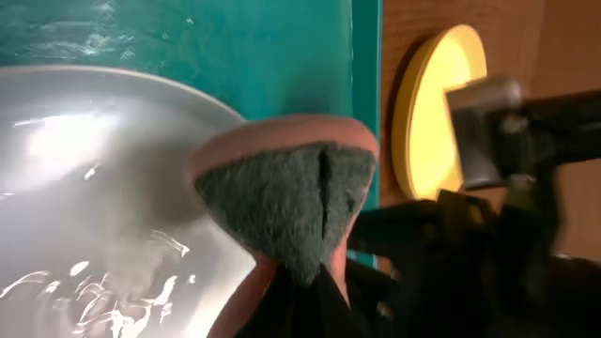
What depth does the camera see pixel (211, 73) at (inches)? 5.6 inches
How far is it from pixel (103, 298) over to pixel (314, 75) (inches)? 6.2 inches
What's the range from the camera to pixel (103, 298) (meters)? 0.123 meters
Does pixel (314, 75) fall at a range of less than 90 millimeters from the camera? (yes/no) no
